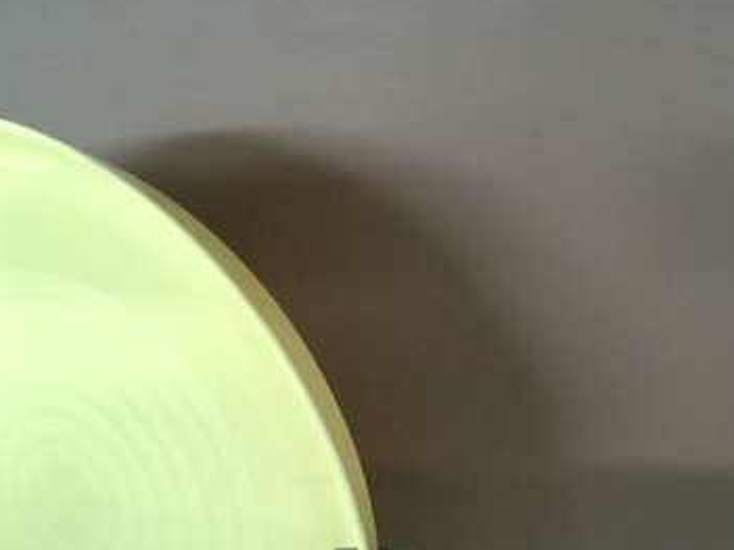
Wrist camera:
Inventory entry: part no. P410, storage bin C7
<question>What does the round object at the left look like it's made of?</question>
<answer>It looks like smooth plastic, though that's judged from appearance only.</answer>
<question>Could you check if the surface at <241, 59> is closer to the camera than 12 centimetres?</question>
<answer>No.</answer>
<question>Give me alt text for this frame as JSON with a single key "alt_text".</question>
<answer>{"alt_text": "Part of a round yellow-green object with concentric rings, casting a shadow on a plain grey-brown surface"}</answer>
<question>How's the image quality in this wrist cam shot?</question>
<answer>Soft and slightly blurry, with low detail</answer>
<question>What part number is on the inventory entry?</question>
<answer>The part number on the entry is P410.</answer>
